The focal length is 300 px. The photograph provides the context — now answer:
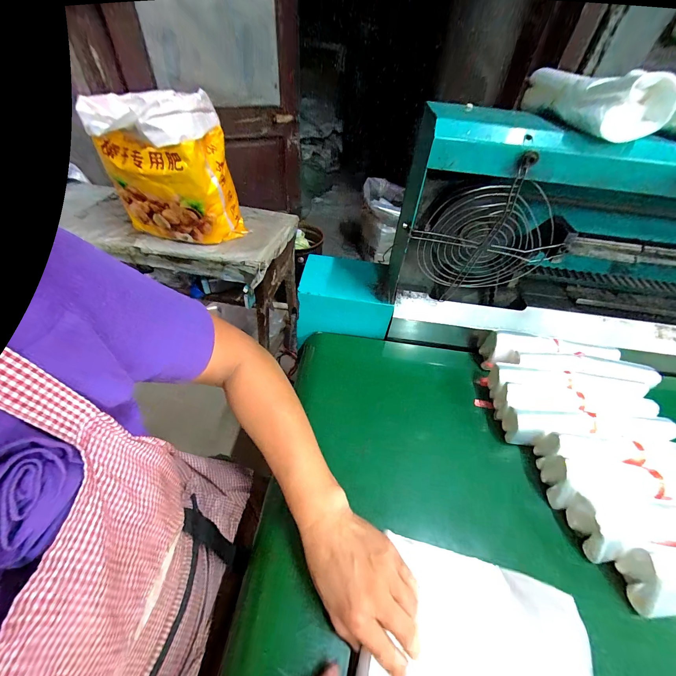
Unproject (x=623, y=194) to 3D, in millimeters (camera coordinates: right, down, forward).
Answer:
(328, -165, 343)

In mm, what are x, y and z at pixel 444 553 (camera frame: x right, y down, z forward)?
(116, 234, 324)

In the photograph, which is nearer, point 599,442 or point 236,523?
point 599,442

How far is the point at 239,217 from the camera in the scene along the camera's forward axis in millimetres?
1001

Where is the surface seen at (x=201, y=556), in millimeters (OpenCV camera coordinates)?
(-164, 261, 357)

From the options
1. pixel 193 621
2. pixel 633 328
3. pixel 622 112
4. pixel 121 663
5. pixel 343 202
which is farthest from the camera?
pixel 343 202

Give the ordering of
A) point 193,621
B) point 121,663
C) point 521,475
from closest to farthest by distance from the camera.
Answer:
point 121,663 < point 193,621 < point 521,475

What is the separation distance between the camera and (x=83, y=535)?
0.580ft

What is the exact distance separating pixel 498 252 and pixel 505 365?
0.174 meters

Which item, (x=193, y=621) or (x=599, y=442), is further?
(x=599, y=442)

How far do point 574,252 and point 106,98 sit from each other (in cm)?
114.8

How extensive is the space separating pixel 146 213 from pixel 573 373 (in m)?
1.115

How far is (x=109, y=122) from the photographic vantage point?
739 mm

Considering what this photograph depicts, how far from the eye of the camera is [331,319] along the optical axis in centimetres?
54.5

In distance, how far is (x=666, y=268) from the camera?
0.420 metres

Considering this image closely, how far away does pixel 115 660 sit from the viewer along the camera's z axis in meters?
0.195

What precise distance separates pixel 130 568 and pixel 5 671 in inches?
2.75

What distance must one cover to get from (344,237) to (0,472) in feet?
6.731

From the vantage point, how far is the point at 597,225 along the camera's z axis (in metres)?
0.418

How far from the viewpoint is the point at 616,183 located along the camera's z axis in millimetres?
334

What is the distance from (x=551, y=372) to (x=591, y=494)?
167 millimetres

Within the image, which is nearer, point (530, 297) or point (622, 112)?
point (622, 112)

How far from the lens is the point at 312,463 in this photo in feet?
1.012
